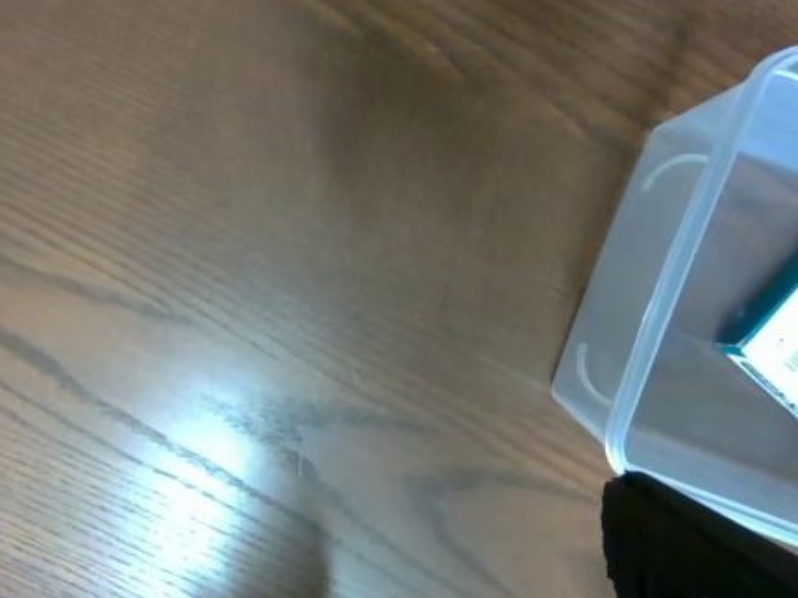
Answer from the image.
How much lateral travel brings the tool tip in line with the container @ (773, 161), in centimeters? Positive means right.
25.0
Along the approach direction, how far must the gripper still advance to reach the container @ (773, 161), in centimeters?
25.2
